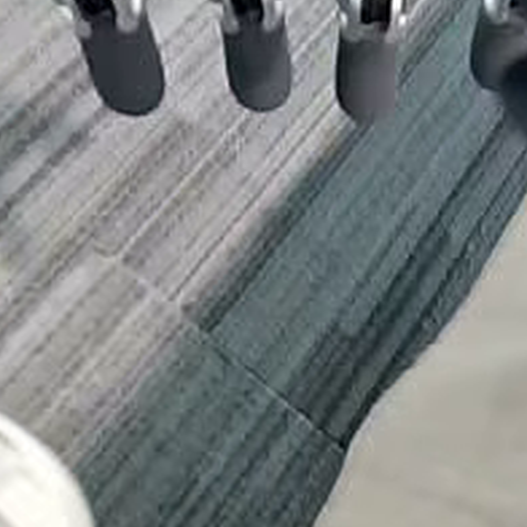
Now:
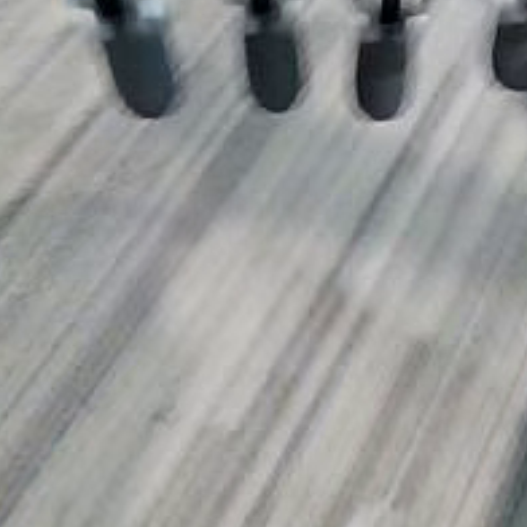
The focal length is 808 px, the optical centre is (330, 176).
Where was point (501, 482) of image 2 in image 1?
[237, 257]
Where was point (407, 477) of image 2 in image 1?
[145, 234]
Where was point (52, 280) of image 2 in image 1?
out of view
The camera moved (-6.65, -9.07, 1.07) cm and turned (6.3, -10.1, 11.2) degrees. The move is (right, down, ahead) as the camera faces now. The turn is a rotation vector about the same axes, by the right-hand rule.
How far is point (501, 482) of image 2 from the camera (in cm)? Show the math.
Match in image 1: (237, 257)
Lens distortion: small
With the camera's turn undone = (237, 257) rotated by (-6.3, 10.1, -11.2) degrees = (405, 350)
Shift in y = 350 - 482 = -132 px
Pixels from centre = 350 - 176 = 174 px
Depth = (focal length * move down - pixels from centre * move ahead) / shift = (808 * (-9.07) - 174 * 1.07) / (-132) = (-7328.56 - 186.18) / (-132) = -7514.74 / (-132) = 56.9 cm
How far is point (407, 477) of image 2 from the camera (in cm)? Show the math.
Match in image 1: (145, 234)
Lens distortion: small
With the camera's turn undone = (145, 234) rotated by (-6.3, 10.1, -11.2) degrees = (311, 343)
Shift in y = 343 - 477 = -134 px
Pixels from centre = 343 - 176 = 167 px
Depth = (focal length * move down - pixels from centre * move ahead) / shift = (808 * (-9.07) - 167 * 1.07) / (-134) = (-7328.56 - 178.69) / (-134) = -7507.25 / (-134) = 56.0 cm
